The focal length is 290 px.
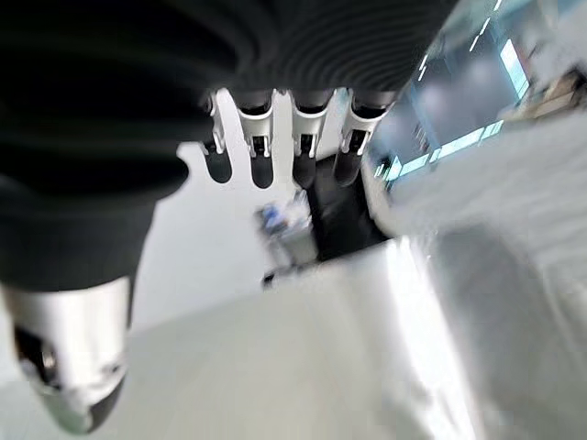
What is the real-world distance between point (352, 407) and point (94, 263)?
20.9 cm

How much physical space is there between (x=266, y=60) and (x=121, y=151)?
3.6 centimetres

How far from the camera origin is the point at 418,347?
229 mm

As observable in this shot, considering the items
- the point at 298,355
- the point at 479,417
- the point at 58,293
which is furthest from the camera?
the point at 298,355

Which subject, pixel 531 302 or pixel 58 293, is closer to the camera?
pixel 58 293

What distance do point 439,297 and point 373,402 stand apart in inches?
4.15

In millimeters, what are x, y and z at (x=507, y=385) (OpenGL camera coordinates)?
(149, -99, -188)

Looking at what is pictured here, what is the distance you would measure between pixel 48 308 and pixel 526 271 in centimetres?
29.6

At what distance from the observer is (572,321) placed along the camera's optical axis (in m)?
0.194

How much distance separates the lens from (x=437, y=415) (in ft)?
0.625

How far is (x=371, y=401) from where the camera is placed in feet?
0.683

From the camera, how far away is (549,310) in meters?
0.204

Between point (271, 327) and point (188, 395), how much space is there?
91mm

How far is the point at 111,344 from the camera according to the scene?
0.081m

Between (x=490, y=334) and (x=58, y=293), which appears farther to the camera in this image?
(x=490, y=334)

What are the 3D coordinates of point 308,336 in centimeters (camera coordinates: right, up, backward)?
(2.7, -9.5, -26.6)

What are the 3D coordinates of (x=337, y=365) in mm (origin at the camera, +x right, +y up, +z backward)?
(47, -107, -237)

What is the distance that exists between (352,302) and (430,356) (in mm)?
78

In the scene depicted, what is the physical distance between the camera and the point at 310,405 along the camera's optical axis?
0.216 metres

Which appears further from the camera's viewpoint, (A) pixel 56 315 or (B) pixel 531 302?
(B) pixel 531 302

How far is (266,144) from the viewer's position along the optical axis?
163 mm

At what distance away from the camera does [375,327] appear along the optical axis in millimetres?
255

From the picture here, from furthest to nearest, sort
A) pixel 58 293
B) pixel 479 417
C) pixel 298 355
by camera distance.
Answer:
pixel 298 355 > pixel 479 417 > pixel 58 293
